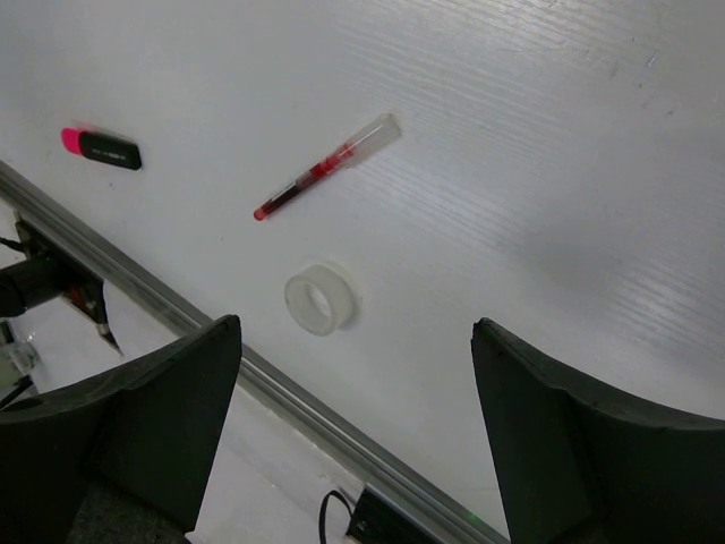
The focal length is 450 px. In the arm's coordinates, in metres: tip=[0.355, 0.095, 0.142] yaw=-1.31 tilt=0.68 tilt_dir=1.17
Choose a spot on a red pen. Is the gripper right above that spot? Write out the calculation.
Red pen: at (383, 129)
Where the gripper would land: (487, 215)
Gap right in the image ≈ -0.067 m
Gap up in the image ≈ 0.040 m
Image right, in the arm's axes = (cos(yaw), sin(yaw)) = (cos(-1.31), sin(-1.31)) = (0.258, -0.966)
Image up, in the arm's axes = (-sin(yaw), cos(yaw)) = (0.966, 0.258)
Move = gap right · image right + gap up · image up = -0.067 · (0.258, -0.966) + 0.040 · (0.966, 0.258) = (0.021, 0.075) m
Target = tip + move = (0.355, 0.095) + (0.021, 0.075) = (0.376, 0.170) m
Distance to move = √(0.021² + 0.075²) = 0.078 m
Lined up (within 0.02 m)? 0.078 ≥ 0.02, so no
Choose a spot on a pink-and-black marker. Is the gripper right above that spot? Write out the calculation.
Pink-and-black marker: at (96, 146)
Where the gripper would land: (487, 215)
Gap right in the image ≈ -0.374 m
Gap up in the image ≈ -0.003 m
Image right, in the arm's axes = (cos(yaw), sin(yaw)) = (cos(-1.31), sin(-1.31)) = (0.258, -0.966)
Image up, in the arm's axes = (-sin(yaw), cos(yaw)) = (0.966, 0.258)
Move = gap right · image right + gap up · image up = -0.374 · (0.258, -0.966) + (-0.003) · (0.966, 0.258) = (-0.099, 0.361) m
Target = tip + move = (0.355, 0.095) + (-0.099, 0.361) = (0.256, 0.456) m
Distance to move = √((-0.099)² + 0.361²) = 0.374 m
Lined up (within 0.02 m)? 0.374 ≥ 0.02, so no
